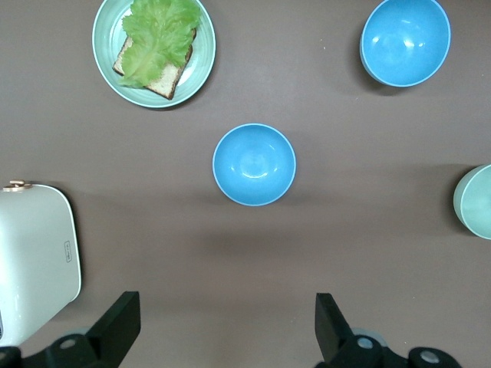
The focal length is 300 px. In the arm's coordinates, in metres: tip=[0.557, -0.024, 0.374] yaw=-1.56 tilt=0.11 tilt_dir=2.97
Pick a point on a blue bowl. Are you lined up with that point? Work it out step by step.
Blue bowl: pixel (255, 161)
Spot straight below the gripper: (246, 180)
Gap right in the image ≈ 0.015 m
Gap up in the image ≈ 0.033 m
Image right, in the arm's axes = (cos(yaw), sin(yaw)) = (cos(-1.56), sin(-1.56)) = (0.011, -1.000)
Image up, in the arm's axes = (-sin(yaw), cos(yaw)) = (1.000, 0.011)
Move = gap right × image right + gap up × image up = 0.015 × (0.011, -1.000) + 0.033 × (1.000, 0.011) = (0.033, -0.015) m
New position = tip + move = (0.557, -0.024) + (0.033, -0.015) = (0.590, -0.039) m
Distance to move = √(0.033² + (-0.015)²) = 0.036 m
Lined up (within 0.02 m)? 0.036 ≥ 0.02, so no
